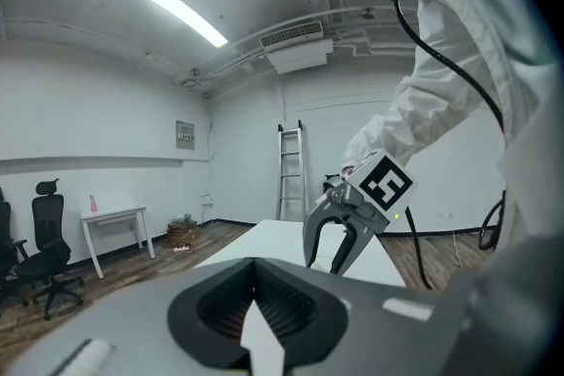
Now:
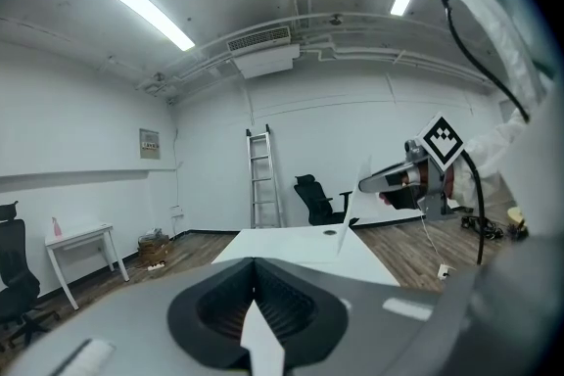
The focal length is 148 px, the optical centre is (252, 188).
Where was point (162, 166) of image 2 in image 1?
[195, 157]
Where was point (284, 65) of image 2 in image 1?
[318, 60]
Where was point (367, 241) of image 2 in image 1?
[392, 250]
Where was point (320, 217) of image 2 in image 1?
hidden
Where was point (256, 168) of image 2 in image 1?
[285, 164]
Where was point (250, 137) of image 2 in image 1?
[281, 132]
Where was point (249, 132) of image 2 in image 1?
[281, 127]
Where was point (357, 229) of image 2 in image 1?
[385, 237]
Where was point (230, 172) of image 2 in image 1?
[260, 166]
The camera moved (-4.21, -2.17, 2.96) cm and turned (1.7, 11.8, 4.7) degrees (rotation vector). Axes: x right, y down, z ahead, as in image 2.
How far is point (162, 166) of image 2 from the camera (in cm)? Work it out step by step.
Match in image 1: (195, 157)
Lens distortion: too large to triangulate
Depth by eye: about 239.6 cm
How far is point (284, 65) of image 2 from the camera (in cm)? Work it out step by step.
Match in image 1: (318, 60)
Lens distortion: too large to triangulate
Depth by eye: about 179.8 cm
